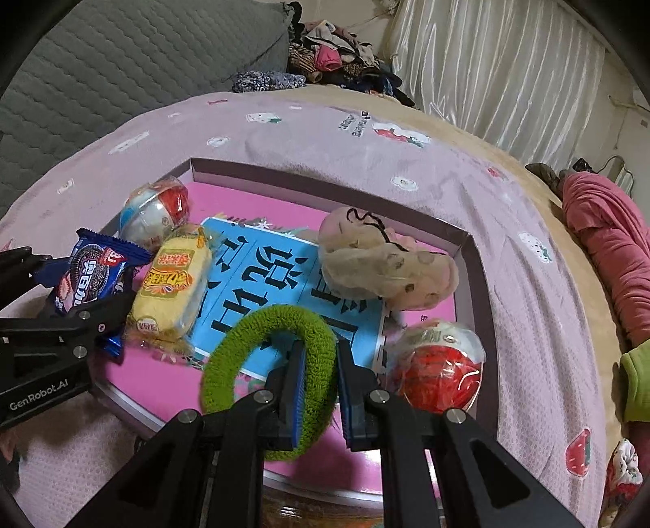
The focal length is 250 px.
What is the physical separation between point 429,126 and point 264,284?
2.954 ft

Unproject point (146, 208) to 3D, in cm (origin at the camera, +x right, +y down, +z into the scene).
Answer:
(-12.8, -5.5, 14.2)

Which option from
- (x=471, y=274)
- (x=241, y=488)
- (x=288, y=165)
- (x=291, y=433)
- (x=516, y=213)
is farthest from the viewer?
(x=516, y=213)

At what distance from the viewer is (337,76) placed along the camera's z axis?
1.142 metres

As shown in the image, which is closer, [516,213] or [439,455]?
[439,455]

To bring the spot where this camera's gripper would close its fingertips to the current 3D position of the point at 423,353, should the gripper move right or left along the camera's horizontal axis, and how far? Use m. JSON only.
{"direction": "right", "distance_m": 0.045}

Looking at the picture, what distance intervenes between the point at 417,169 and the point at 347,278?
0.282 meters

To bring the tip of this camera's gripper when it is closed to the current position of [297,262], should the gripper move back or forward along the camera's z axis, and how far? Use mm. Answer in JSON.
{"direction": "forward", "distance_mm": 58}

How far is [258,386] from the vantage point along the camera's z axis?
0.127 m

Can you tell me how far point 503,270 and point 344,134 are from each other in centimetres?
34.3

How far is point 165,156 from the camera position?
271 millimetres

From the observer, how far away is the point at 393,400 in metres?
0.074

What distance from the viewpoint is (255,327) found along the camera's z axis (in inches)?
5.10

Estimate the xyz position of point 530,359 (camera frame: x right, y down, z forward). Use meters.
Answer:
(0.184, 0.067, 0.156)

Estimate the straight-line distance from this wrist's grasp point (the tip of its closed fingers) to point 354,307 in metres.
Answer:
0.050

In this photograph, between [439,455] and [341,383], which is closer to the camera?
[439,455]

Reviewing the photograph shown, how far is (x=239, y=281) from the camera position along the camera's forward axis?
0.169 meters

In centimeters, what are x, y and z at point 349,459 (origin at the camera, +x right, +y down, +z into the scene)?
(1.4, 9.2, 10.7)

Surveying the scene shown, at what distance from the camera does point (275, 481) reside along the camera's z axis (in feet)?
0.311

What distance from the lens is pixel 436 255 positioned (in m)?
0.117

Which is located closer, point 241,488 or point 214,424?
point 241,488

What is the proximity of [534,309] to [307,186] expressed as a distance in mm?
271

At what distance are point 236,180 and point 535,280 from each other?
0.363 m

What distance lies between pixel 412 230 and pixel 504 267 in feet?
0.403

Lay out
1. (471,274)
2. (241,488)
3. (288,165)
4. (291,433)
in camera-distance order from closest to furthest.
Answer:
(241,488), (291,433), (471,274), (288,165)

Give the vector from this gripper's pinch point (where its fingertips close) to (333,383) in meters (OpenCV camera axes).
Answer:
(0.004, 0.007, -0.026)

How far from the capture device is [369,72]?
1159 millimetres
